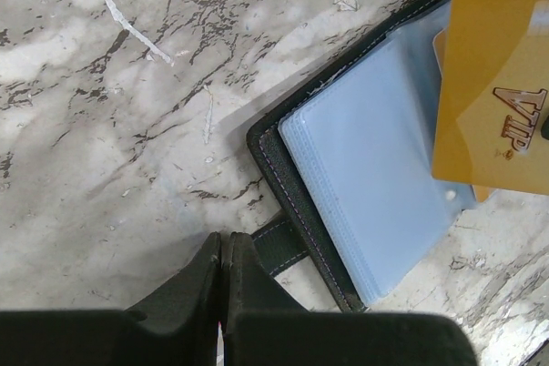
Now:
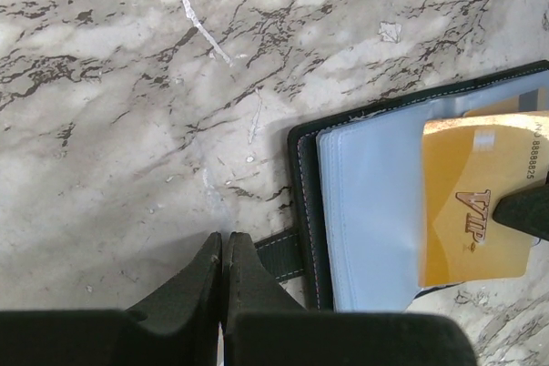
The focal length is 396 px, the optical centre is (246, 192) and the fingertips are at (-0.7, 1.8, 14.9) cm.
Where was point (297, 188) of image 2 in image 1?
[270, 179]
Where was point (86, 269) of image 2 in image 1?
[55, 294]
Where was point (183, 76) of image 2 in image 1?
[121, 84]
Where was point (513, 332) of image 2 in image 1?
[514, 288]
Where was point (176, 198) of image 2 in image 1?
[136, 211]
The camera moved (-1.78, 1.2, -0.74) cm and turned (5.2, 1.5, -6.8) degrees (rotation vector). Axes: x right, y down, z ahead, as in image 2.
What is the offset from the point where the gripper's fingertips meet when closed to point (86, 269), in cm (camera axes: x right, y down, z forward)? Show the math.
Same point in image 1: (55, 294)
Lens distortion: small
With the camera's turn undone = (55, 294) rotated by (-5.2, -1.5, 6.8) degrees = (24, 310)
Disparity in x = 24 - 86 = -62 px
Pixels from centre = 24 - 246 = -222 px
Depth = (focal length * move right - pixels from centre * move ahead) / disparity = (396 * (-1.78) - (-222) * (-0.74)) / (-62) = (-704.88 - 164.28) / (-62) = -869.16 / (-62) = 14.0 cm
Right of the camera = (x - centre x) * depth / focal length = (86 - 246) * 14.0 / 396 = -5.7 cm
Down from the camera = (y - centre y) * depth / focal length = (269 - 192) * 14.0 / 396 = 2.7 cm
Offset = (right, down, depth) - fingertips = (-5.7, 2.7, 14.0) - (-0.7, 1.8, 14.9) = (-5.0, 0.9, -0.9) cm
Between the fingers? maybe
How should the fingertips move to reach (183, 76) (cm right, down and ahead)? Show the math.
Same point in image 1: (121, 84)
Lens distortion: small
With the camera's turn undone = (121, 84) rotated by (-5.2, -1.5, 6.8) degrees = (124, 107)
Disparity in x = 124 - 183 = -59 px
Pixels from centre = 124 - 246 = -122 px
Depth = (focal length * move right - pixels from centre * move ahead) / disparity = (396 * (-1.78) - (-122) * (-0.74)) / (-59) = (-704.88 - 90.28) / (-59) = -795.16 / (-59) = 13.5 cm
Right of the camera = (x - centre x) * depth / focal length = (183 - 246) * 13.5 / 396 = -2.1 cm
Down from the camera = (y - centre y) * depth / focal length = (76 - 192) * 13.5 / 396 = -4.0 cm
Offset = (right, down, depth) - fingertips = (-2.1, -4.0, 13.5) - (-0.7, 1.8, 14.9) = (-1.4, -5.8, -1.4) cm
Between the fingers? no
